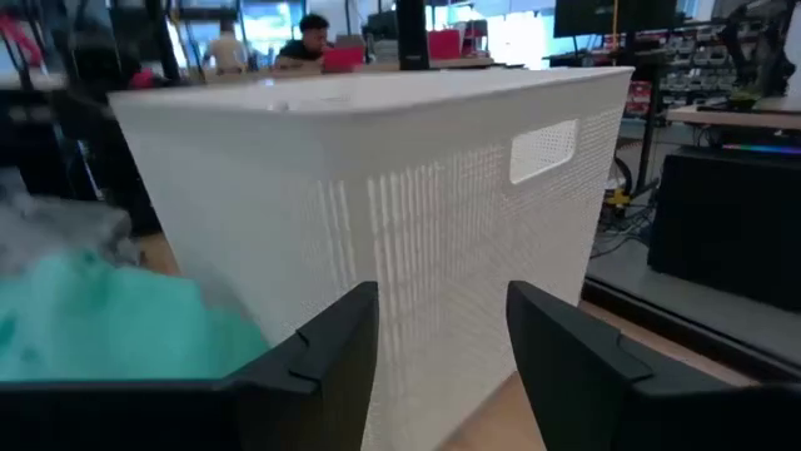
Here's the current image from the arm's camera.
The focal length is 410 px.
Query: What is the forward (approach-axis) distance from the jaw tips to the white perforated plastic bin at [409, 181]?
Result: Around 6.2 centimeters forward.
